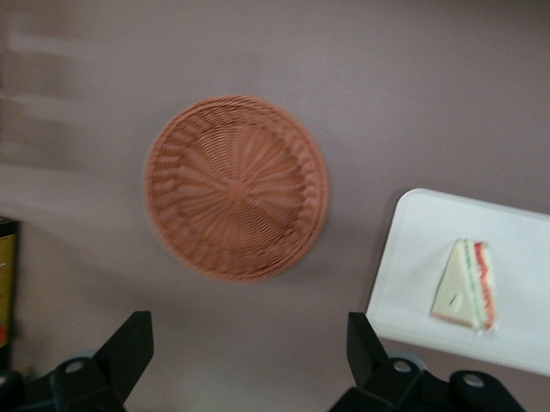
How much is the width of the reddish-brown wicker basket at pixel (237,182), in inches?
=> 11.4 in
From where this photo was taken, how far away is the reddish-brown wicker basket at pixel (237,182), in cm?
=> 55.7 cm
